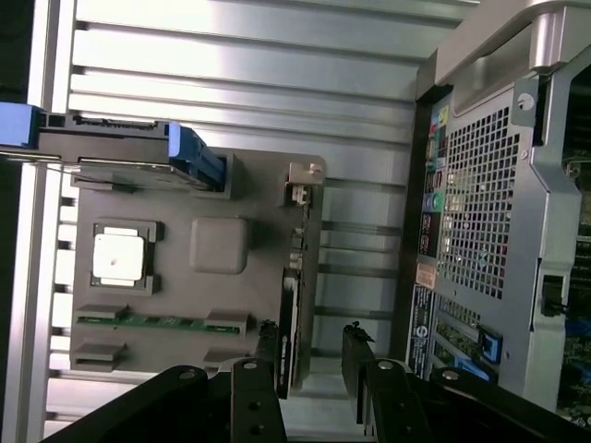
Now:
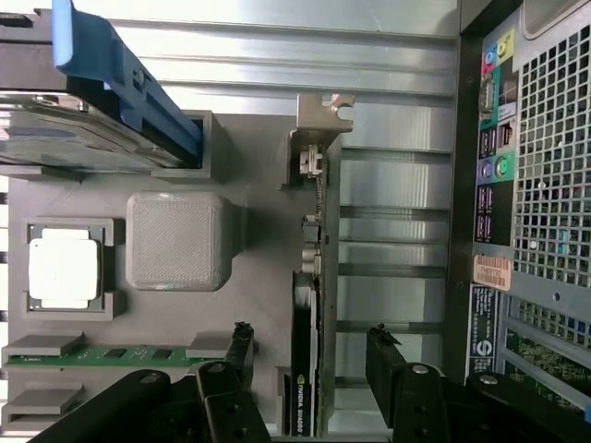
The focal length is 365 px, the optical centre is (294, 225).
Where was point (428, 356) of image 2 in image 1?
[381, 336]
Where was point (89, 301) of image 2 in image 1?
[135, 281]
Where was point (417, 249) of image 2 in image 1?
[378, 256]
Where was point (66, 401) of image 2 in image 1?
[115, 352]
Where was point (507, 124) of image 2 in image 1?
[440, 171]
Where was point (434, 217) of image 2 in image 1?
[392, 233]
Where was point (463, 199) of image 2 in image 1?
[411, 222]
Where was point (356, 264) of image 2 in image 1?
[332, 265]
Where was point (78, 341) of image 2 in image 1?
[125, 310]
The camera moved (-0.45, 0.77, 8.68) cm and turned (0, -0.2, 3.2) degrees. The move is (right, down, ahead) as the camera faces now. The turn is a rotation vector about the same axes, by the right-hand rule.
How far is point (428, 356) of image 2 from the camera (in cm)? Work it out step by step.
Same point in image 1: (381, 336)
Lens distortion: small
Corrected for the turn = (381, 336) rotated by (0, 0.2, -3.2) degrees = (388, 331)
Shift in x = 388 - 428 = -40 px
Pixels from centre = 388 - 294 = 94 px
Depth = (focal length · move right - pixels from centre · move ahead) / shift = (365 · (-0.45) - 94 · 8.68) / (-40) = (-164.25 - 815.92) / (-40) = -980.17 / (-40) = 24.5 cm
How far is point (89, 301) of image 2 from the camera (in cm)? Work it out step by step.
Same point in image 1: (135, 281)
Lens distortion: small
Corrected for the turn = (135, 281) rotated by (0, 0.2, -3.2) degrees = (140, 290)
Shift in x = 140 - 89 = 51 px
Pixels from centre = 140 - 294 = -154 px
Depth = (focal length · move right - pixels from centre · move ahead) / shift = (365 · (-0.45) - (-154) · 8.68) / 51 = (-164.25 - (-1336.72)) / 51 = 1172.47 / 51 = 23.0 cm
